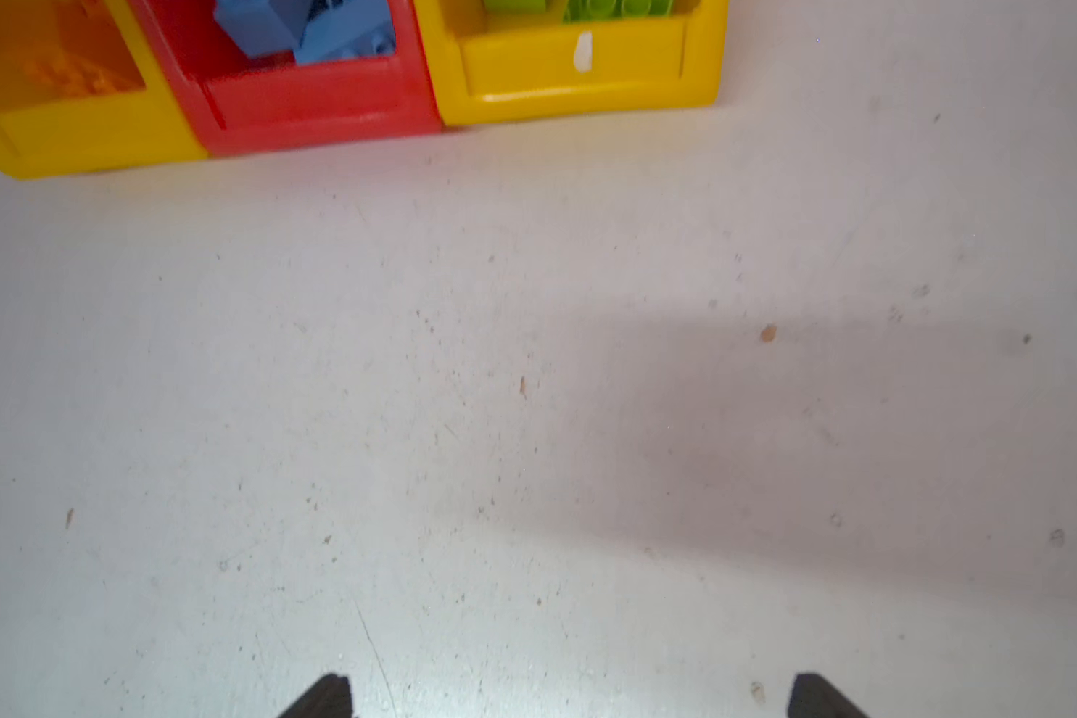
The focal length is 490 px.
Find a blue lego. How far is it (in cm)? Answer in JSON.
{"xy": [352, 25], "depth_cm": 23.5}
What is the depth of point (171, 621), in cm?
23.2
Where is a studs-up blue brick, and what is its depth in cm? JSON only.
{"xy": [260, 19], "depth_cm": 22.8}
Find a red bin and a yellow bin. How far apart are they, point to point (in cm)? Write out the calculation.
Red bin: at (275, 104), depth ≈ 22.6 cm
Yellow bin: at (512, 67), depth ≈ 20.9 cm
Offset in the image plane ≈ 11.2 cm
Depth offset = 22.6 − 20.9 = 1.7 cm
Total distance = √(offset in the image plane² + depth offset²) = √(11.2² + 1.7²) = 11.3 cm
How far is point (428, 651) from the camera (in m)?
0.21
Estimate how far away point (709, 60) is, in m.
0.20
